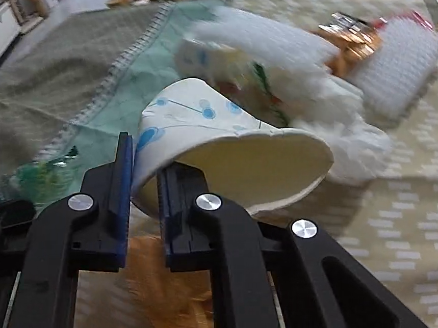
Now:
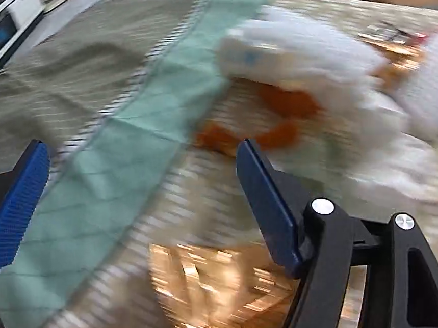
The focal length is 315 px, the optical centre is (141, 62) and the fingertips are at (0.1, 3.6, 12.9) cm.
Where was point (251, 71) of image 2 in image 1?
[206, 71]
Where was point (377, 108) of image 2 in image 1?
[331, 96]
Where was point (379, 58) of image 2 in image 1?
[333, 47]
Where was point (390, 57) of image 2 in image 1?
[346, 45]
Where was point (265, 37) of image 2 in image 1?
[215, 38]
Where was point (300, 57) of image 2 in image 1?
[250, 54]
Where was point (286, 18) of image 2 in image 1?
[238, 18]
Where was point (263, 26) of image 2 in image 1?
[213, 27]
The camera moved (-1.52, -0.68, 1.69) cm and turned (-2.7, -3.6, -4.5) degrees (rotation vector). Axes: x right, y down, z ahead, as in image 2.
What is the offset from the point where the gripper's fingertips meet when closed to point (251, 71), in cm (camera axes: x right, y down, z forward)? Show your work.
In image 1: (206, 71)
Lens distortion: too large to triangulate
Depth: about 23.4 cm
Right of the camera: about 8.5 cm
Down from the camera: about 0.7 cm
Offset = (right, down, depth) - fingertips = (8.5, 0.7, 23.4) - (0.1, 3.6, 12.9) = (8.4, -2.9, 10.5) cm
Between the fingers? no
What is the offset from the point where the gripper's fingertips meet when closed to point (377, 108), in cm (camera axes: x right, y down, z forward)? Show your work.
In image 1: (331, 96)
Lens distortion: too large to triangulate
Depth: about 15.6 cm
Right of the camera: about 14.9 cm
Down from the camera: about 2.9 cm
Offset = (right, down, depth) - fingertips = (14.9, 2.9, 15.6) - (0.1, 3.6, 12.9) = (14.8, -0.7, 2.7) cm
Between the fingers? no
